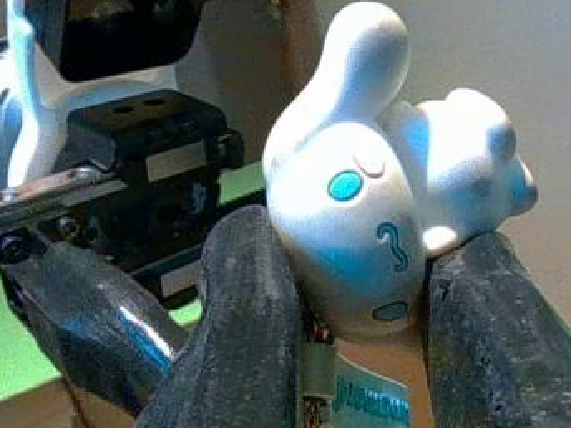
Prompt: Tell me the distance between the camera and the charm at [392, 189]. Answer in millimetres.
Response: 86 mm.

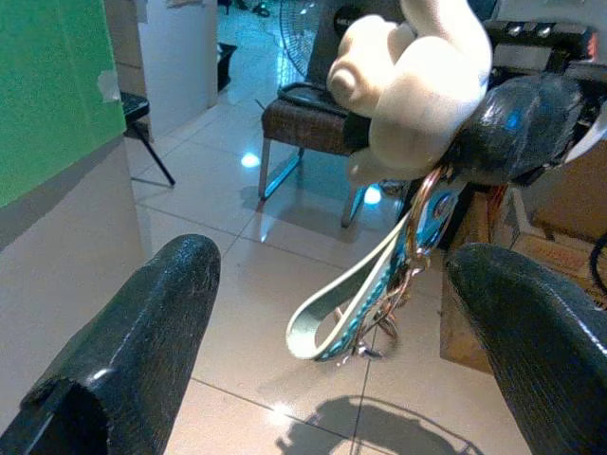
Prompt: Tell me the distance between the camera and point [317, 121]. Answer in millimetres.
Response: 1142 mm.

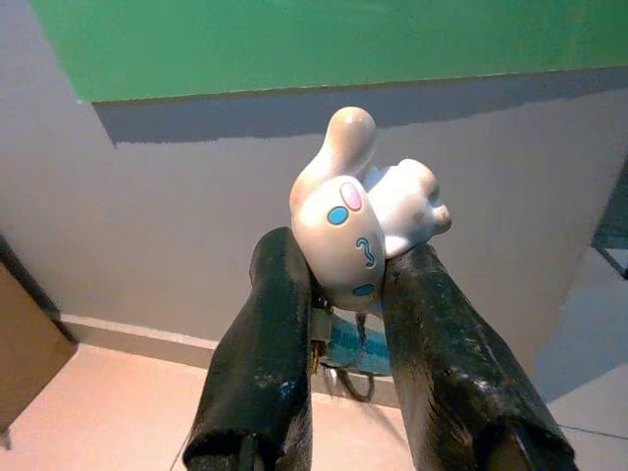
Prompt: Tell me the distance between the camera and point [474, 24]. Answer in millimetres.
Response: 322 mm.

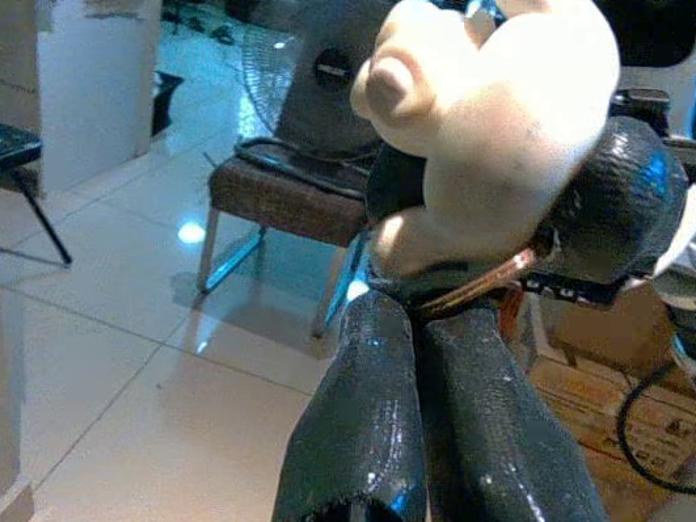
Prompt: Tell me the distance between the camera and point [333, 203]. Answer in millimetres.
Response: 1095 mm.

